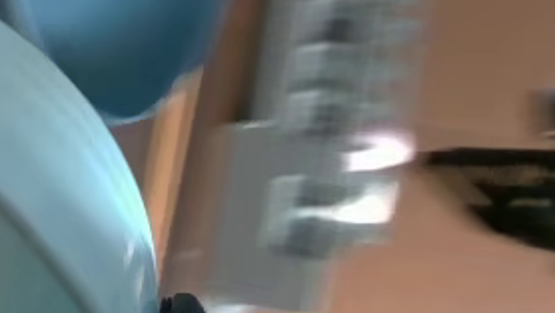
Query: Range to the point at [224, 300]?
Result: The depth is 55.6cm.
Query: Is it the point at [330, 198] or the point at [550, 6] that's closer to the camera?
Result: Going with the point at [330, 198].
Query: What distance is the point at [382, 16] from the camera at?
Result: Approximately 58.7cm.
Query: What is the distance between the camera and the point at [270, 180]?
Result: About 55.0cm.
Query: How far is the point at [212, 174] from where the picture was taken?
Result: I'd say 55.6cm.
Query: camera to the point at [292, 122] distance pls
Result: 54.8cm or so.
